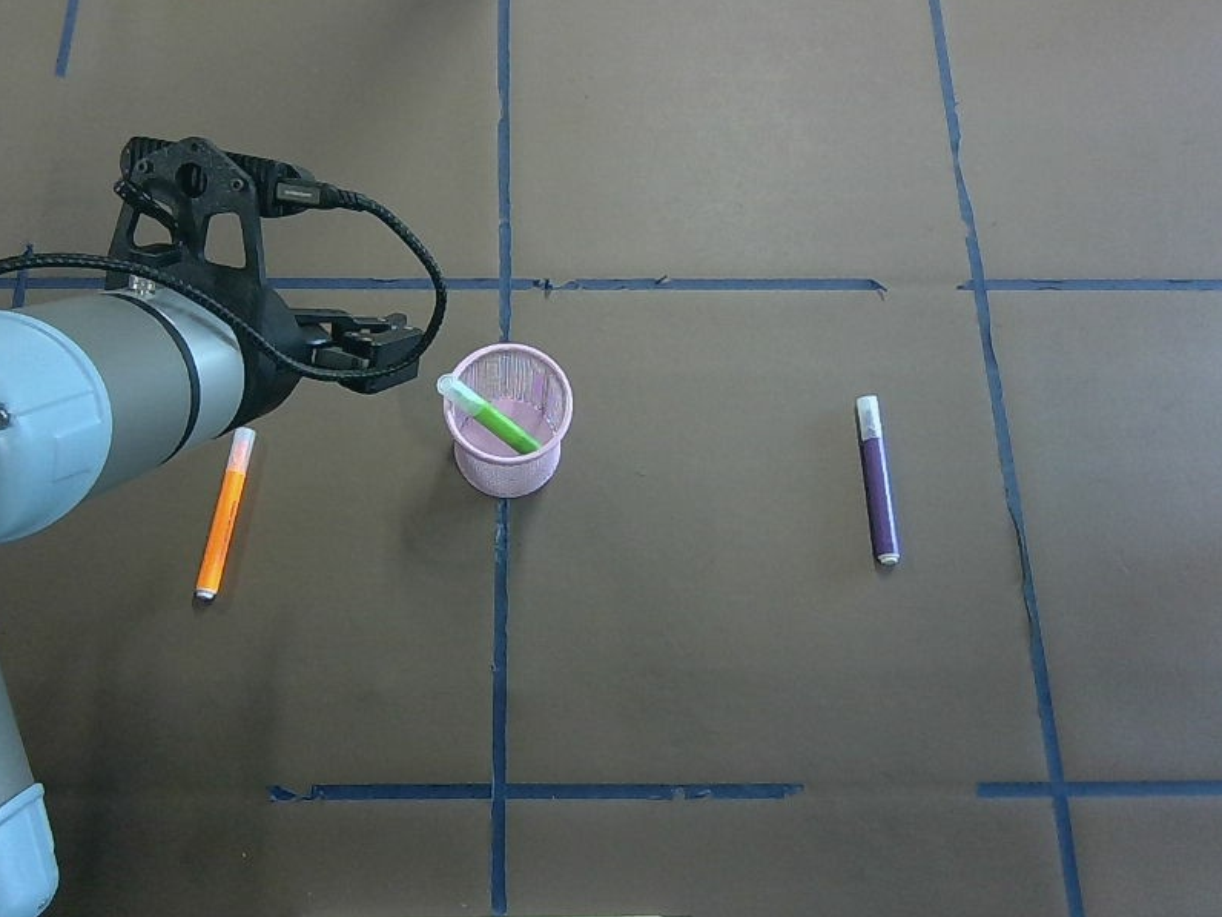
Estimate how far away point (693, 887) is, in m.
0.735
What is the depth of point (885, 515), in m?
0.821
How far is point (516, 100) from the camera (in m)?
0.964
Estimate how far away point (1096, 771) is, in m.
0.765
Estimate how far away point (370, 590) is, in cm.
80.6
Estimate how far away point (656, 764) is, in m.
0.764
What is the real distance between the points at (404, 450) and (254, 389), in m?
0.363
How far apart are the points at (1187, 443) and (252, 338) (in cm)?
75.3
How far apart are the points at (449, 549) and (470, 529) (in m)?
0.022
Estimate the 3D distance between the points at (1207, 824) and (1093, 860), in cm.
9.1
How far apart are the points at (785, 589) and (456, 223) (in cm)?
40.5
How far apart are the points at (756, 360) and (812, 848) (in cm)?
36.9
